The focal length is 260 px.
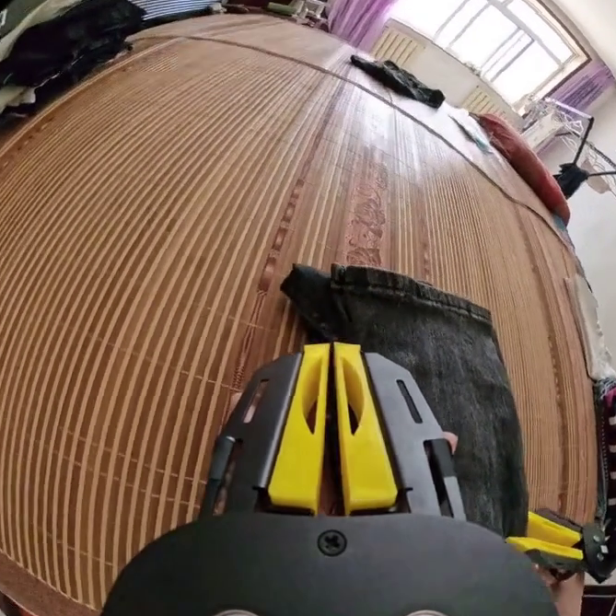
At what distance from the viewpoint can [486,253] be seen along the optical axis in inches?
24.21

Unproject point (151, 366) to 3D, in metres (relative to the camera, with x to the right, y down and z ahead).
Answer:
(-0.172, 0.058, 0.252)

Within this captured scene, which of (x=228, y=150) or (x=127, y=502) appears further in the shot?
(x=228, y=150)

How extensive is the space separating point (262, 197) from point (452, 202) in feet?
1.83

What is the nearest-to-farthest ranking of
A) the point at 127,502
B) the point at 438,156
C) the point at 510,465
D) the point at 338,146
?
the point at 127,502
the point at 510,465
the point at 338,146
the point at 438,156

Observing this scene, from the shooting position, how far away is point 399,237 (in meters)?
0.48

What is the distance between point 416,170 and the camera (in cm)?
64.3

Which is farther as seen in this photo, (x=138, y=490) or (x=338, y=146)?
(x=338, y=146)

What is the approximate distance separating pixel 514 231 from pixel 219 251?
3.468ft

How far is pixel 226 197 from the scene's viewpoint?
1.243 ft

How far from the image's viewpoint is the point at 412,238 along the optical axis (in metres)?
0.50

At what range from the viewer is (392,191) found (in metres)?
0.55

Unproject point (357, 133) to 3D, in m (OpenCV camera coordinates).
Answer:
(0.123, -0.474, 0.614)

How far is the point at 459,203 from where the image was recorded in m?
0.67

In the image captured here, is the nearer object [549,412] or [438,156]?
[549,412]

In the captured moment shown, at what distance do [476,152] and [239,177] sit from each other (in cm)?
133.4

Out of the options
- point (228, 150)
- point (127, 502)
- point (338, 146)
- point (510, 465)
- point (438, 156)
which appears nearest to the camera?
point (127, 502)

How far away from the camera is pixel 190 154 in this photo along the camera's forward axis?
15.43 inches

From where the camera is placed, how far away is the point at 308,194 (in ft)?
1.45

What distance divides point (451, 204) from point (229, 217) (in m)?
0.60

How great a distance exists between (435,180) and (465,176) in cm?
27.6

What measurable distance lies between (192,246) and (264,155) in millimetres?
248

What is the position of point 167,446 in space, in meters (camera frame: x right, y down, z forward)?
(-0.150, 0.136, 0.223)
